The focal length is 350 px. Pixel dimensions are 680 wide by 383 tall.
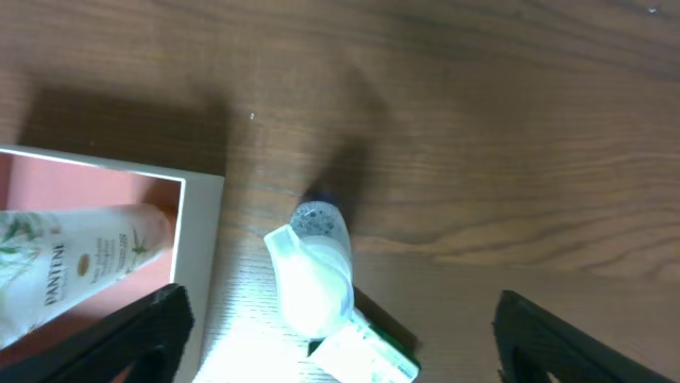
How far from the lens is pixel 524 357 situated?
8.3 cm

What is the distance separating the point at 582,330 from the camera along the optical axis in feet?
1.109

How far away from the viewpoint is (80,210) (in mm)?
207

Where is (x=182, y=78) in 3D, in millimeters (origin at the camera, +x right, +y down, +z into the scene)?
(-139, -100, 309)

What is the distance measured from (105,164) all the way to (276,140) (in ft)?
0.443

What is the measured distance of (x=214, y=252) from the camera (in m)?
0.318

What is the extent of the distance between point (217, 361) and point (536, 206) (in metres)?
0.338

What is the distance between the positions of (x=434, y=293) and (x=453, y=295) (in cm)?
1.9

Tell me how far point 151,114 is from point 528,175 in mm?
355

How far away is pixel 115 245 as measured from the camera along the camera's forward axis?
0.214m

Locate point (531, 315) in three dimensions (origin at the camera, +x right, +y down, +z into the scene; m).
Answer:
(0.046, 0.029, 0.080)

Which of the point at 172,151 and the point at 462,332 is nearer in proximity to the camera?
the point at 172,151

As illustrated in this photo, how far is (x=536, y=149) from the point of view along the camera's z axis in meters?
0.327

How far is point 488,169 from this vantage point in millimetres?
326

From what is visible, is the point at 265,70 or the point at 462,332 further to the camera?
the point at 462,332

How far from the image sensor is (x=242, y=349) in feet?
1.065
